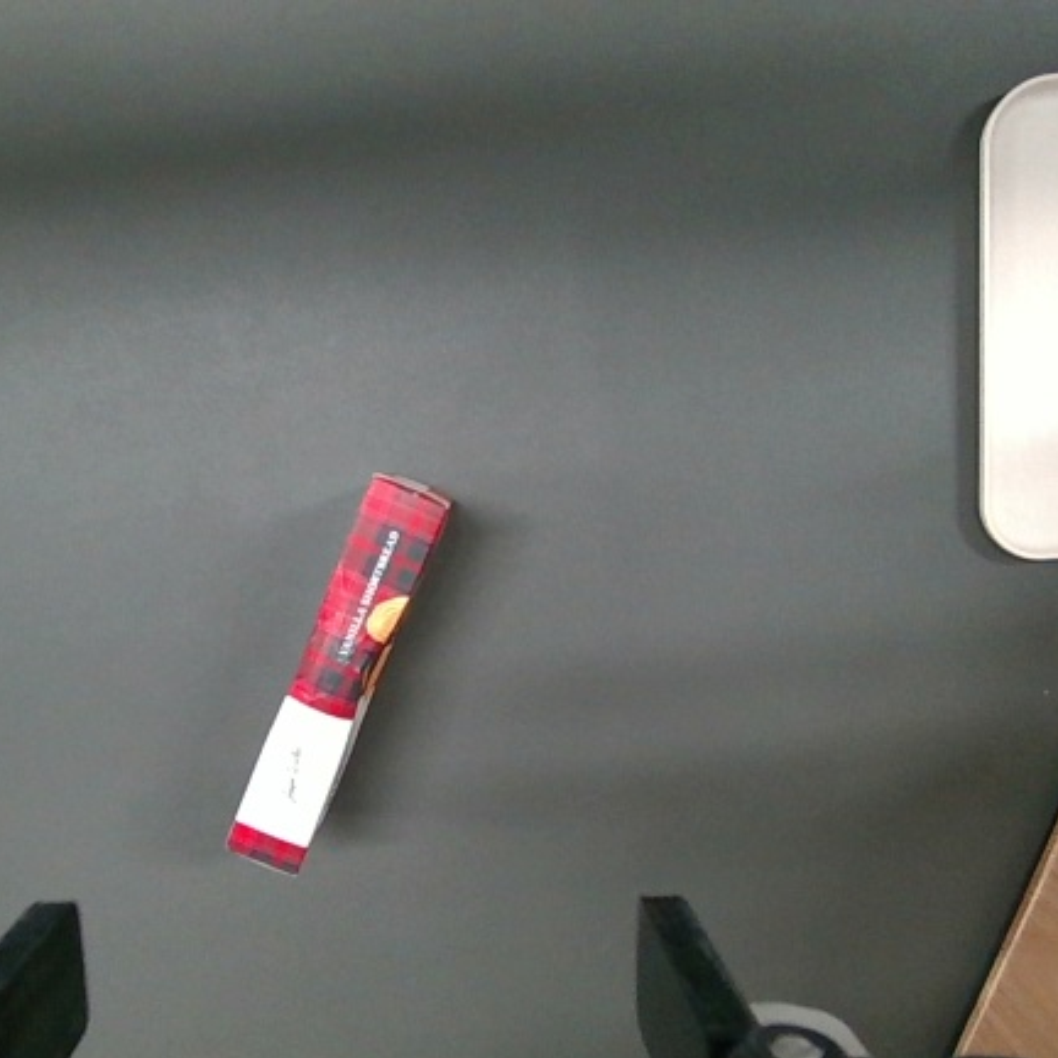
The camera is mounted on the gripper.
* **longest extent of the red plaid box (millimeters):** 215
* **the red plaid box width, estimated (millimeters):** 40
